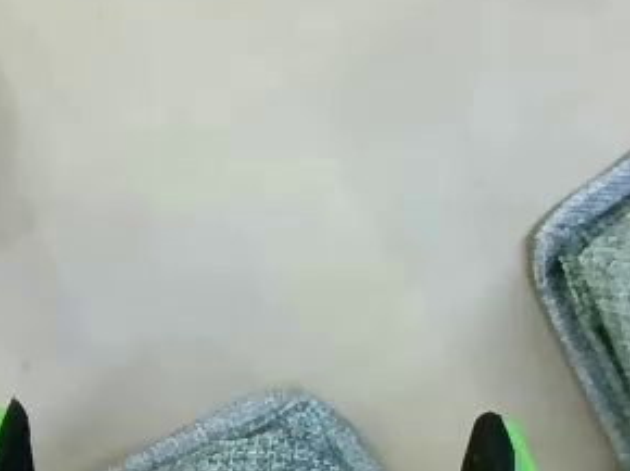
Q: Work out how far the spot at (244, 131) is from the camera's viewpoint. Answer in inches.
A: 9.7 in
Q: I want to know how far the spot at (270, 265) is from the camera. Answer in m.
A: 0.242 m
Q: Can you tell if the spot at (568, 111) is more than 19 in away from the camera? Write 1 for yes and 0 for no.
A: 0
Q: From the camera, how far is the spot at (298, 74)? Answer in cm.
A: 24.8 cm
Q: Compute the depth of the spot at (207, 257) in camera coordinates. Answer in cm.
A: 24.3 cm
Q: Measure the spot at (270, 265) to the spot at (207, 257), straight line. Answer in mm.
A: 20 mm
